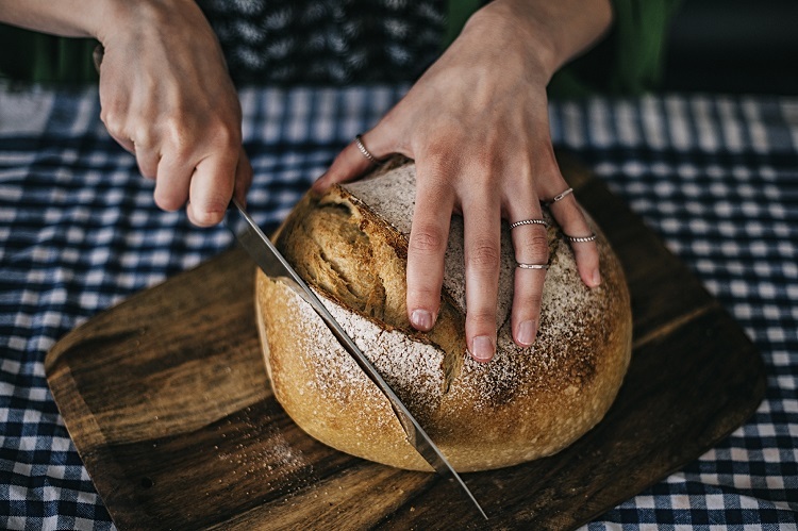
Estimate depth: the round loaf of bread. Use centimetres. 63.3cm
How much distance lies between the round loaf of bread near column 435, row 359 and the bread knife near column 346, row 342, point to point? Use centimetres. 4.9cm
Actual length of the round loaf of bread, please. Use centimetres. 21.0cm
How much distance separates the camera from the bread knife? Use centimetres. 63.2cm
